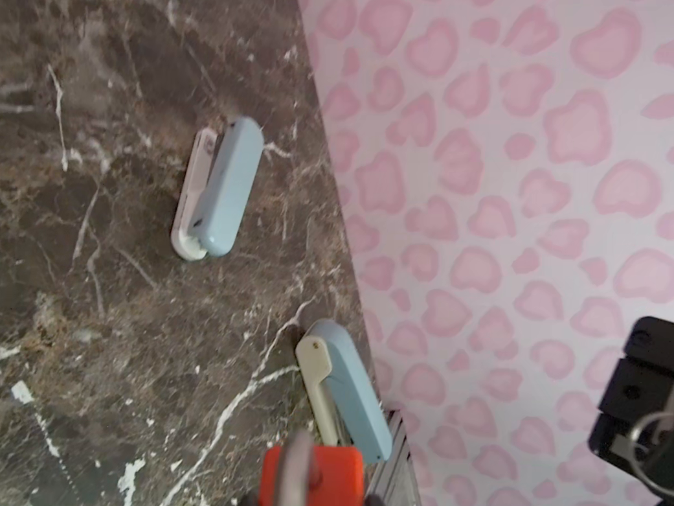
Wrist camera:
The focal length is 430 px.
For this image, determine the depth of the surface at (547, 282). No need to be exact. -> Around 0.63 meters.
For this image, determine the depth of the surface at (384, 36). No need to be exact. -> Around 0.64 meters.
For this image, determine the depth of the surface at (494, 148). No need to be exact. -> Around 0.62 meters.
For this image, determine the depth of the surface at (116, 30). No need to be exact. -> Around 0.29 meters.
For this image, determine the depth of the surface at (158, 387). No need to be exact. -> Around 0.27 meters.
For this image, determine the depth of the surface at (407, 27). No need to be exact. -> Around 0.63 meters.
